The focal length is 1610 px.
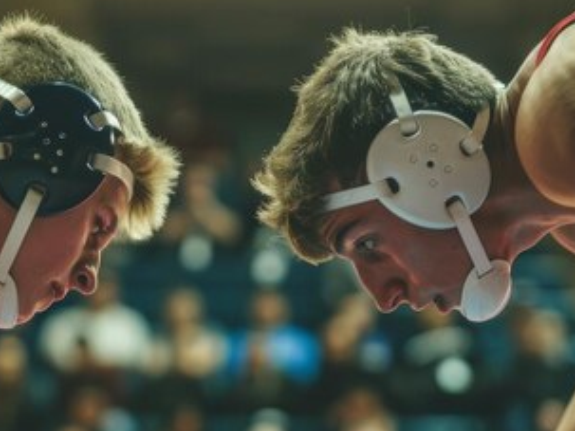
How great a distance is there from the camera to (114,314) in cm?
1200

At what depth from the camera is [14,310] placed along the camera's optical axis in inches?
135

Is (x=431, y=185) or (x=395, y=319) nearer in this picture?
(x=431, y=185)

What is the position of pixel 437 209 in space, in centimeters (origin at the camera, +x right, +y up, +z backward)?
(32, 1, -351)

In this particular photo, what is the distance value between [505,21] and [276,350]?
20.0ft

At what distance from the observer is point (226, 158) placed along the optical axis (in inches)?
585

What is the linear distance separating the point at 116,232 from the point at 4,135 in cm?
44

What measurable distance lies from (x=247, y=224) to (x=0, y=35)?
1103 centimetres

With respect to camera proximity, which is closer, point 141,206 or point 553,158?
point 553,158

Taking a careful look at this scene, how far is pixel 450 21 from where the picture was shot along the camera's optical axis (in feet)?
54.7

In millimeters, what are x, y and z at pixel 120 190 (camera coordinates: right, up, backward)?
(-366, 54, -3524)

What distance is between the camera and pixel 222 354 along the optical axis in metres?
12.3

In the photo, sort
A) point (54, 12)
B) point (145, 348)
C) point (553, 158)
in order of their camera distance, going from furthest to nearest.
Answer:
point (54, 12)
point (145, 348)
point (553, 158)

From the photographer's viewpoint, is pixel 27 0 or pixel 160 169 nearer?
pixel 160 169

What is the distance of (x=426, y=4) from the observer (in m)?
17.2

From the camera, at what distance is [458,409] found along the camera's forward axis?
12.2m

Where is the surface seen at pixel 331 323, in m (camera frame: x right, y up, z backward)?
(0.33, -0.81, -12.09)

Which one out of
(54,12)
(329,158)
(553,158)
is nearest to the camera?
(553,158)

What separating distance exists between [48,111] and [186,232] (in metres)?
10.8

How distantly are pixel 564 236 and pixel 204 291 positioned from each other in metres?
10.3

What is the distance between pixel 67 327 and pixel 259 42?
19.2 feet

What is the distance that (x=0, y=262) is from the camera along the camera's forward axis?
3365mm

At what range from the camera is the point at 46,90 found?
3374 mm
